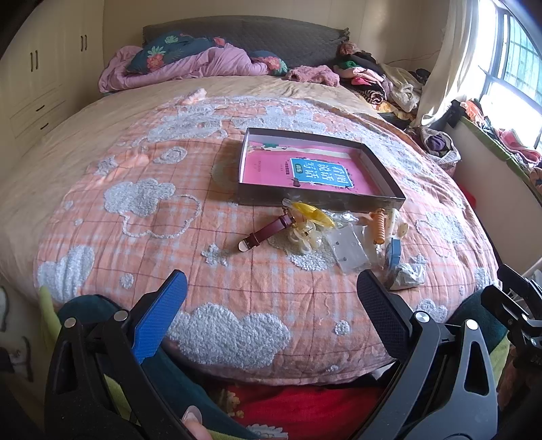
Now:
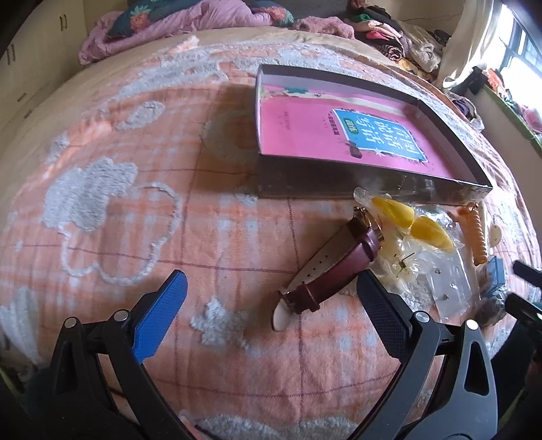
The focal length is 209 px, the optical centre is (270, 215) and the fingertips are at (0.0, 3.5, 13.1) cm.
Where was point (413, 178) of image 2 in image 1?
[328, 194]
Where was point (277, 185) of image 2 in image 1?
[246, 198]
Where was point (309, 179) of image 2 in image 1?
[261, 195]
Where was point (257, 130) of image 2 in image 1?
[240, 171]
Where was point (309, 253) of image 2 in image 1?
[259, 228]
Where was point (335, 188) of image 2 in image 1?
[277, 200]
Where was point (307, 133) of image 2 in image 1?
[269, 173]
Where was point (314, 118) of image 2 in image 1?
[276, 164]
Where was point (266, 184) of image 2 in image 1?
[241, 197]
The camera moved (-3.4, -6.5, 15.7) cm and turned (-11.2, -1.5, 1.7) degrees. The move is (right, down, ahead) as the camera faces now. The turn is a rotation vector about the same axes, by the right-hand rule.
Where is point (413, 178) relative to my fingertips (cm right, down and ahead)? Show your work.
Match in image 1: (328, 194)
Lens distortion: too large to triangulate
Depth by eye ~ 13.8 cm
Right of the camera ~ 11.6 cm
Down from the camera ~ -3.0 cm
Offset = (right, down, depth) - fingertips = (11.6, -3.0, 13.8) - (0.0, 3.5, 13.1) = (11.6, -6.5, 0.7) cm
Would the fingertips close on that exact spot? no
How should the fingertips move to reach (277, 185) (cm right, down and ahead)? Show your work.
Match in image 1: (246, 198)
Lens distortion: small
With the camera's turn undone = (246, 198) rotated by (11.2, 1.5, -1.7) degrees = (250, 156)
Disparity in y = 156 - 185 = -29 px
Pixels from centre = 156 - 215 = -59 px
Depth = (focal length * move down - pixels from centre * move ahead) / disparity = (209 * (-6.5) - (-59) * 15.7) / (-29) = (-1358.5 - (-926.3)) / (-29) = -432.2 / (-29) = 14.9 cm
Right of the camera = (x - centre x) * depth / focal length = (277 - 270) * 14.9 / 209 = 0.5 cm
Down from the camera = (y - centre y) * depth / focal length = (185 - 215) * 14.9 / 209 = -2.1 cm
Offset = (right, down, depth) - fingertips = (0.5, -2.1, 14.9) - (0.0, 3.5, 13.1) = (0.5, -5.6, 1.8) cm
Would the fingertips close on that exact spot? no
